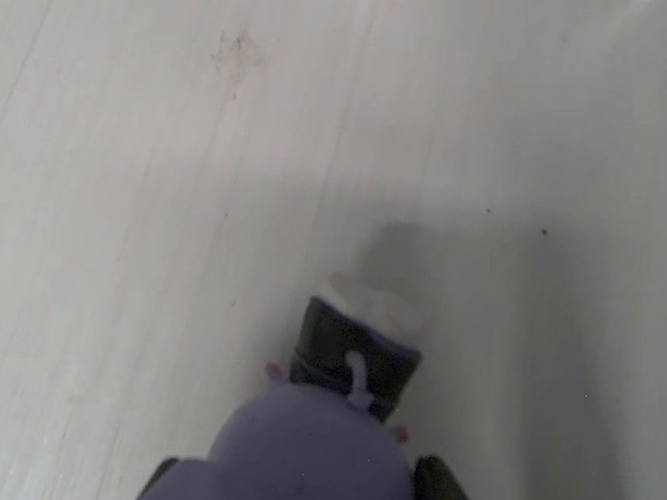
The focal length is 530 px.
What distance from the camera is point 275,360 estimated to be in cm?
12.4

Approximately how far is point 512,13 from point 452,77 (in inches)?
0.95

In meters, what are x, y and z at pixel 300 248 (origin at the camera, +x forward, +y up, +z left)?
(0.127, 0.001, 0.009)

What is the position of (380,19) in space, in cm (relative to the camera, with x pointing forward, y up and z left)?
(13.4, 5.7, -1.2)

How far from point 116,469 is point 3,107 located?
83 mm

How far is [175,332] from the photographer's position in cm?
12.3

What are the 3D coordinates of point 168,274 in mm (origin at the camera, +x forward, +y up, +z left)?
(123, -5, 39)

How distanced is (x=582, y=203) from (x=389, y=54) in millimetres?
60

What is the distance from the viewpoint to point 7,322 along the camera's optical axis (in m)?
0.118

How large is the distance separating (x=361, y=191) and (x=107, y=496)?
0.277ft

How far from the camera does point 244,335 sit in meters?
0.124

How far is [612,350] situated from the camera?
135 mm

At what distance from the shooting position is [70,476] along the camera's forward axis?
11.8 cm

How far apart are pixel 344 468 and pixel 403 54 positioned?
0.305ft

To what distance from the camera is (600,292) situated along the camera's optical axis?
13.5 centimetres

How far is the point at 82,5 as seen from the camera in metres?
0.125

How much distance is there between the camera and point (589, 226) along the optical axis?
5.37 inches

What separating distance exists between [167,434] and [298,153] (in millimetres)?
67
